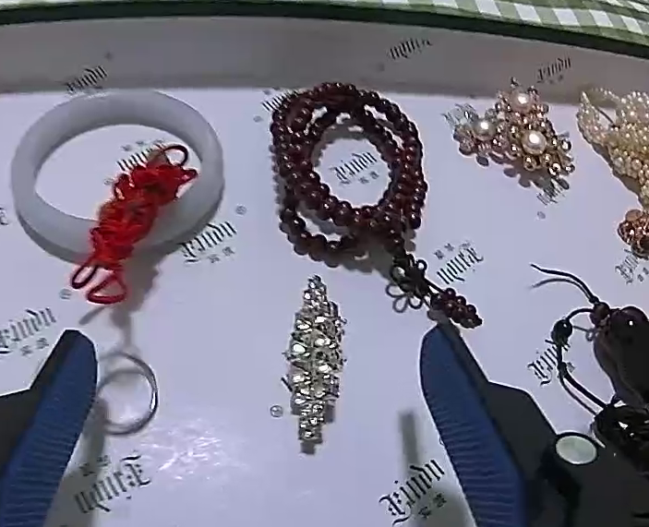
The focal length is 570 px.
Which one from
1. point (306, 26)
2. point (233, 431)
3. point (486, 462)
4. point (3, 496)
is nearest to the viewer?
point (3, 496)

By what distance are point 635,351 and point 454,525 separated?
0.074 meters

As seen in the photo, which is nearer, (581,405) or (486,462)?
(486,462)

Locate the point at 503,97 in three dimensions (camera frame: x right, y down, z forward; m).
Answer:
(0.073, -0.064, 0.212)

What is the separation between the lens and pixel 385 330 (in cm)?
15.7

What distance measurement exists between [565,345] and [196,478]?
0.114 meters

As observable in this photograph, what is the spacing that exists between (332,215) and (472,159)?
7.1 centimetres

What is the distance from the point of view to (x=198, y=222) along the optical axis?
168mm

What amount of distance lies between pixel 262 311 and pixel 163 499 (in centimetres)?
5.8

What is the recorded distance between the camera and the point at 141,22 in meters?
0.183

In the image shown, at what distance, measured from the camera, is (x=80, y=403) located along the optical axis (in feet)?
0.342

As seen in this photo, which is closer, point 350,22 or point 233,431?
point 233,431

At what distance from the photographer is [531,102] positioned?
0.680 ft

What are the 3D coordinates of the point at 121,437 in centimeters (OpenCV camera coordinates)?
(-4.8, 4.3, 12.7)

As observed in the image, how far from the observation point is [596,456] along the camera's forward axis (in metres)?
0.079

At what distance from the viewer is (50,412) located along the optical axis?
0.292 feet

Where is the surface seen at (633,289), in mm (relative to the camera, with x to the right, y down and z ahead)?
(111, 12, 181)

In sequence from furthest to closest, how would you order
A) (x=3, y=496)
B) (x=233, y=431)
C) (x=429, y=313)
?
1. (x=429, y=313)
2. (x=233, y=431)
3. (x=3, y=496)

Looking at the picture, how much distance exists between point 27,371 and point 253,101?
0.127 metres

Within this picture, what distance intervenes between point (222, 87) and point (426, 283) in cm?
10.8

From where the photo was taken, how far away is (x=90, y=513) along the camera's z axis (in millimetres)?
114

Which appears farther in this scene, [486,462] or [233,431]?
[233,431]

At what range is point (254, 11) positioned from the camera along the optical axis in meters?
0.189
